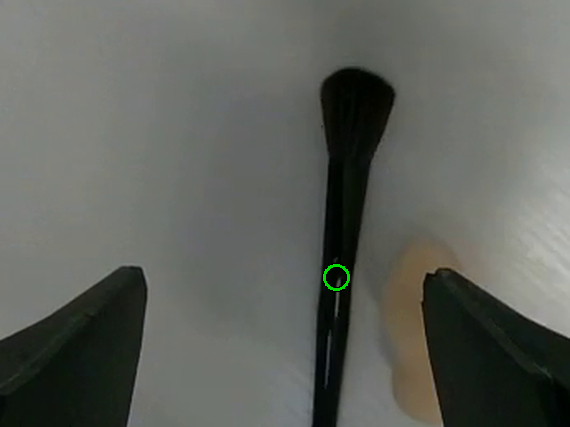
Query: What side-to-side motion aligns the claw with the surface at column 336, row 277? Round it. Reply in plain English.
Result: That's 2 cm to the right.
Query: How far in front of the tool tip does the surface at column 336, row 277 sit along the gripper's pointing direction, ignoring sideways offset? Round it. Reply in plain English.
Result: About 5 cm along the axis.
